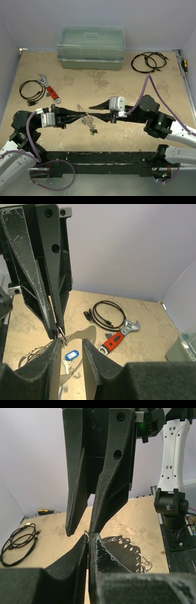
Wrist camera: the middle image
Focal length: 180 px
**Question:** Work out which of the spot at (21, 275) and the blue oblong plastic tag located at (72, 354) is closer to the camera.
**Answer:** the spot at (21, 275)

**Question:** Work out which of the spot at (102, 211) and the spot at (148, 298) is closer to the camera.
**Answer:** the spot at (102, 211)

**Question:** Work out which of the spot at (72, 306) and the spot at (15, 275) is closer to the camera.
**Answer:** the spot at (15, 275)

**Question:** Work out which of the spot at (185, 264) and the spot at (80, 373) is closer to the camera.
**Answer:** the spot at (80, 373)

**Question:** What's the length of the vector from the blue oblong plastic tag located at (72, 354) to the spot at (80, 373) (mm)?
**Answer:** 57 mm

**Question:** Give the 3D distance separating the spot at (148, 298) and the spot at (72, 306). Answer in mm.
**Answer:** 452 mm

